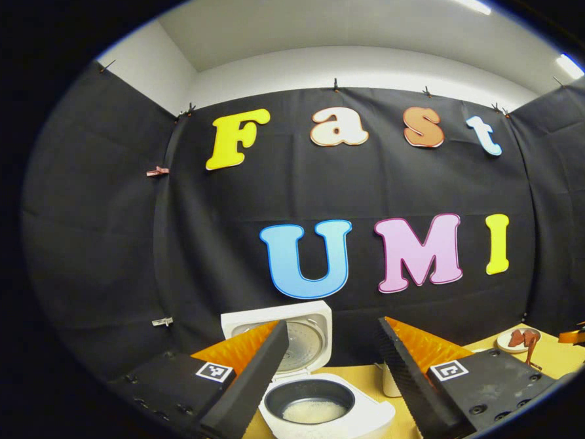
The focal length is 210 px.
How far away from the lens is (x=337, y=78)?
2.816ft

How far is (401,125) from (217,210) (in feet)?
2.857

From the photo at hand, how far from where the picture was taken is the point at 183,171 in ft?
2.840

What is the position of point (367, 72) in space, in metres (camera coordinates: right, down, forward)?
(0.362, -0.938, 0.838)

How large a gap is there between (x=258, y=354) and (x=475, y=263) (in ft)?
2.909

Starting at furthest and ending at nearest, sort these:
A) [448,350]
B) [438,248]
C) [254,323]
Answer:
[438,248] → [254,323] → [448,350]

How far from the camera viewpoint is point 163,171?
0.834 meters

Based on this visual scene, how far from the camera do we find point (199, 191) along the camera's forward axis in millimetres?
841

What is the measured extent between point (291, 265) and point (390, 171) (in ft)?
1.775

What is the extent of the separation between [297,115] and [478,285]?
1.145 meters

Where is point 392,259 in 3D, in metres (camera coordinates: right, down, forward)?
(0.347, 0.158, 0.660)

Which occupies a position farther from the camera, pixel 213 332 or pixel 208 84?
pixel 208 84

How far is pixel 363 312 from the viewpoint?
65.5cm

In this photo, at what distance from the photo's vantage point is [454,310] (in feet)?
1.860

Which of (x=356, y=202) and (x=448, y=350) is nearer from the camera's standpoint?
(x=448, y=350)

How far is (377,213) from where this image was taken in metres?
0.701

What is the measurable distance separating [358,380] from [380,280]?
432mm

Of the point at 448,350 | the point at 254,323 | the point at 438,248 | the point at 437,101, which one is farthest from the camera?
the point at 437,101

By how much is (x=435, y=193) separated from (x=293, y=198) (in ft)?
1.789

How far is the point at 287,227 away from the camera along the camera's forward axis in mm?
752

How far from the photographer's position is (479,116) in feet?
2.070

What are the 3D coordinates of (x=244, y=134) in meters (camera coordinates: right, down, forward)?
(-0.230, -0.427, 0.856)

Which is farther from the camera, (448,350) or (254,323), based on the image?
(254,323)
